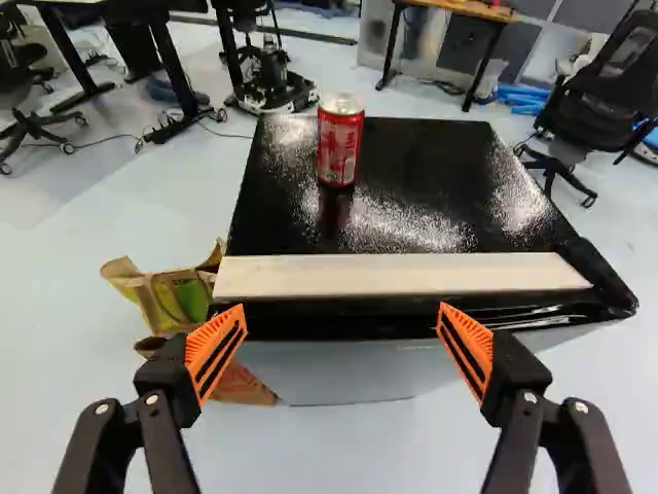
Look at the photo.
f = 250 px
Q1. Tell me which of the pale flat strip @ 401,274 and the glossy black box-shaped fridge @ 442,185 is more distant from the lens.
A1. the glossy black box-shaped fridge

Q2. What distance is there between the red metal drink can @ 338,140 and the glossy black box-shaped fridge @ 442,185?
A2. 18.2 cm

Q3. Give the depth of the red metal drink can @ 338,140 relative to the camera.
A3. 31.0 cm

